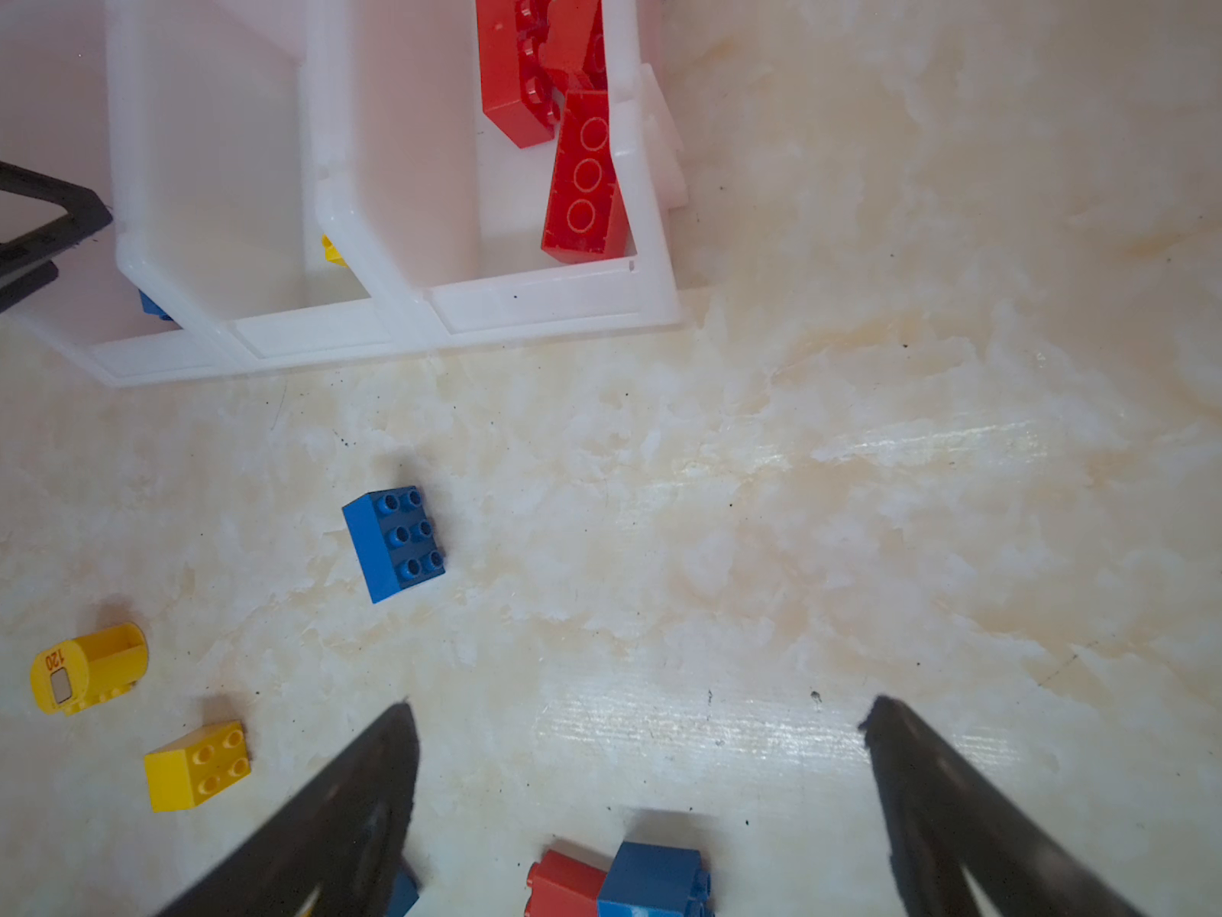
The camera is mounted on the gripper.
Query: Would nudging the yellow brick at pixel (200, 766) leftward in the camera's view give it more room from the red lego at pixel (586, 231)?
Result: Yes.
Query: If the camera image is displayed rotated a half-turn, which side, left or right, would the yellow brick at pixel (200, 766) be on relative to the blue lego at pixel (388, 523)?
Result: Right.
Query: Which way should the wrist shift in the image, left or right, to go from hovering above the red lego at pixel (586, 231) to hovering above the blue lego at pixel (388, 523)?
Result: Left.
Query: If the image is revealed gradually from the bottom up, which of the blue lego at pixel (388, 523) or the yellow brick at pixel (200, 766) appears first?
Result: The yellow brick.
